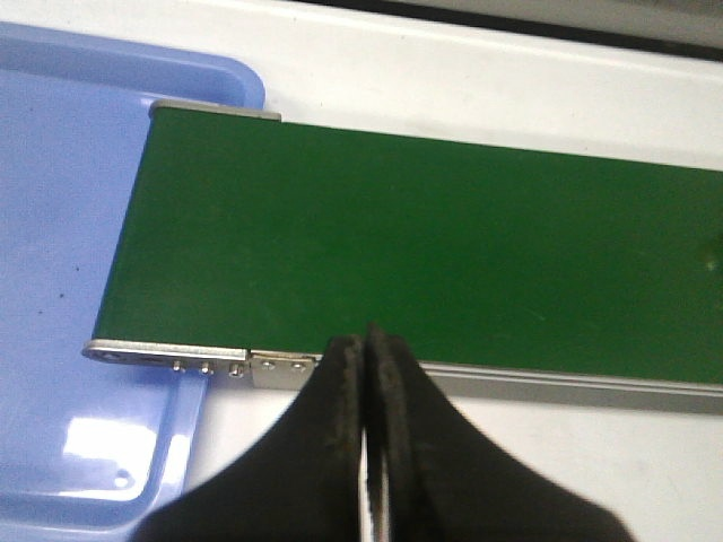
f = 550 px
Seen from the camera, the spot at x=162, y=22 lies further off than the blue tray @ x=57, y=283 by about 0.105 meters.
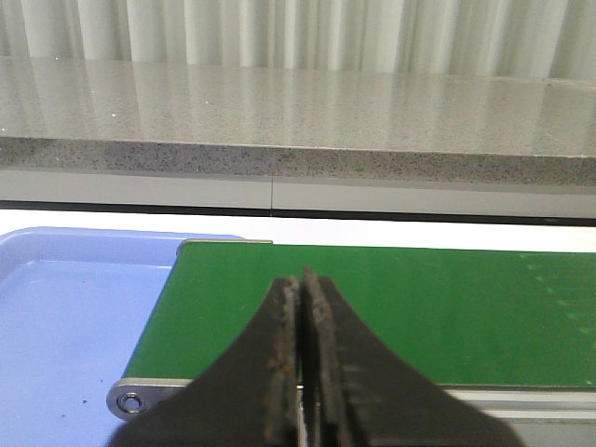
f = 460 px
Seen from the camera, the spot at x=454, y=210 lies further off than the light blue tray @ x=74, y=316 by about 0.197 meters.
